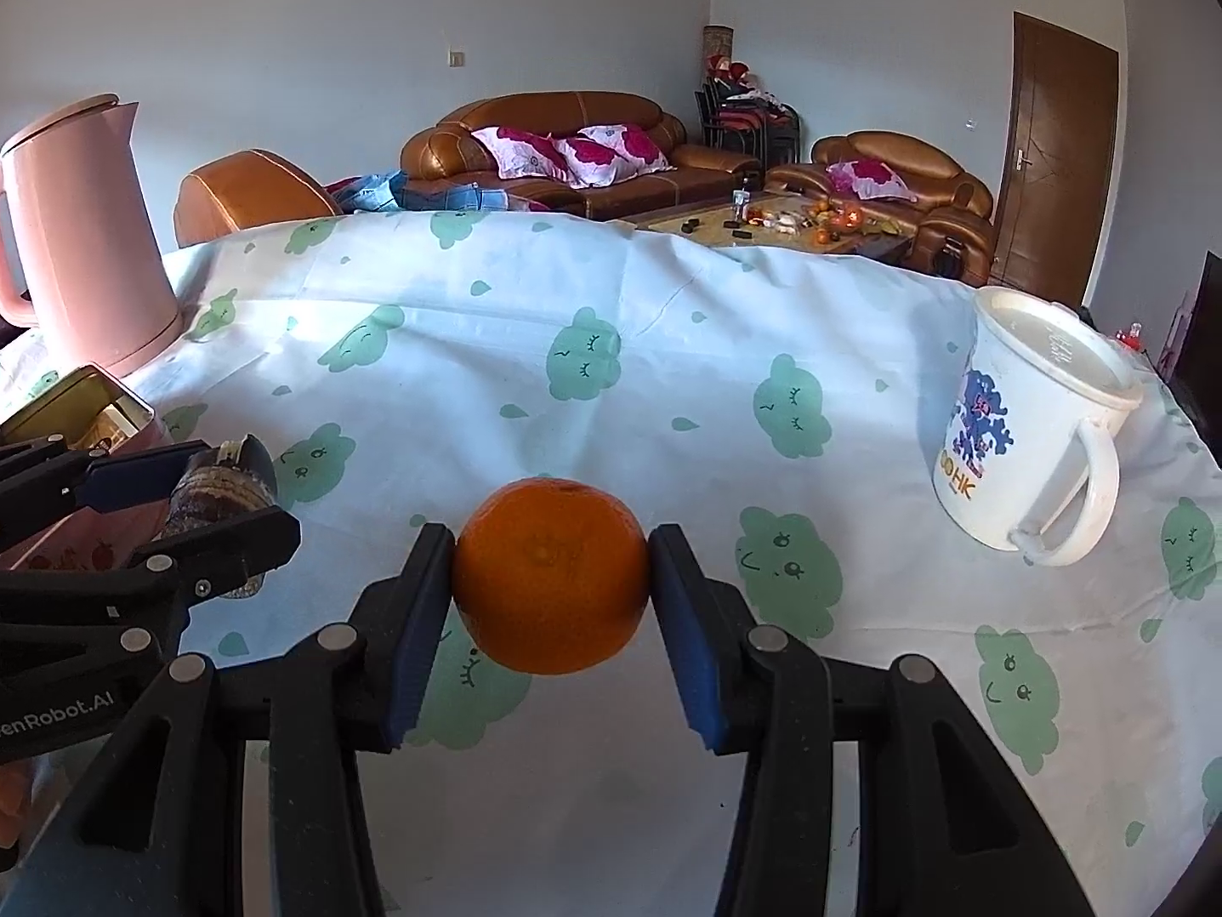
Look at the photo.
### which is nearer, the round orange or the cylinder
The round orange.

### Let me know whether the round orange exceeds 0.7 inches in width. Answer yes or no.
Yes.

